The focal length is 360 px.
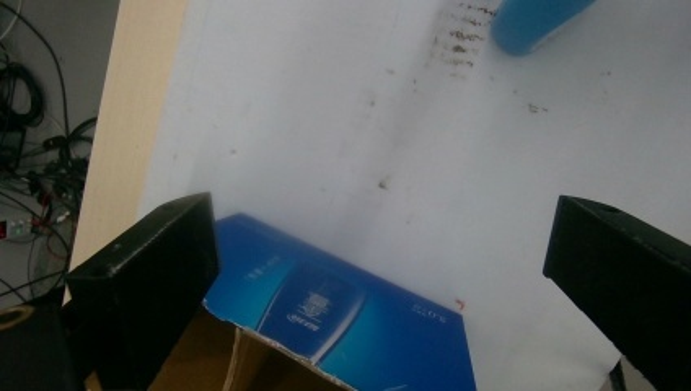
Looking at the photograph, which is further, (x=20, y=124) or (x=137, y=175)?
(x=20, y=124)

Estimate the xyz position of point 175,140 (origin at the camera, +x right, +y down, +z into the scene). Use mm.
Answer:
(-180, -58, 371)

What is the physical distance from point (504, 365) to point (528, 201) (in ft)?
0.525

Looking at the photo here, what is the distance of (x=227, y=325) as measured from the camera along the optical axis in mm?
344

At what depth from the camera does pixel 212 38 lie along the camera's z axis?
34.6 centimetres

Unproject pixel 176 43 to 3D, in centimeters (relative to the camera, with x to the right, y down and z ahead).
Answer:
(-17.1, -15.4, 35.4)

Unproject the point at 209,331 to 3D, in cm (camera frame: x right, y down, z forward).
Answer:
(-12.6, 12.6, 32.6)

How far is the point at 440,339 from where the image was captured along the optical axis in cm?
27.5

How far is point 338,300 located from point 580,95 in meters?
0.257

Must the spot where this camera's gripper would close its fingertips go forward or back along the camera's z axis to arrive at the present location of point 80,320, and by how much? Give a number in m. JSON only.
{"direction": "back", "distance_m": 0.054}

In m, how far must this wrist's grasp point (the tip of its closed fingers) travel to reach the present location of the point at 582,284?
0.057

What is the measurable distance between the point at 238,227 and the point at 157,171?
0.413 feet

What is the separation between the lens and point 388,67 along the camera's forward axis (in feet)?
1.035

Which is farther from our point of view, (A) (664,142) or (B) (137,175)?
(B) (137,175)

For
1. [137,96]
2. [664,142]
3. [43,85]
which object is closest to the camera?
[664,142]

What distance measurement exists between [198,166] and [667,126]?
0.421 meters

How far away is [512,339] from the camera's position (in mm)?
329

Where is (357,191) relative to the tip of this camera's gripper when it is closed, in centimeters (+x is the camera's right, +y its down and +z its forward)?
(0.2, -1.2, 22.5)

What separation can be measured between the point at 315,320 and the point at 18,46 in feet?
5.085

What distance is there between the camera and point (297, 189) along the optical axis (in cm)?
35.1

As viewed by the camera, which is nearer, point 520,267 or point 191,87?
point 520,267

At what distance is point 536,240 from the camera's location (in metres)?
0.312

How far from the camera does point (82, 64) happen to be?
1.148m

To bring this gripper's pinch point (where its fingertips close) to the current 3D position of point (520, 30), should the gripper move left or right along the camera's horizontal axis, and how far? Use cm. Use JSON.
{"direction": "right", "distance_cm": 11.3}

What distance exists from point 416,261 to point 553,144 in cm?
15.7

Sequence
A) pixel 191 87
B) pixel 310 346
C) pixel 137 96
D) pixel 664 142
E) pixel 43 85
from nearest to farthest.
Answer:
pixel 310 346
pixel 664 142
pixel 191 87
pixel 137 96
pixel 43 85

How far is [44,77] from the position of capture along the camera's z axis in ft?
3.874
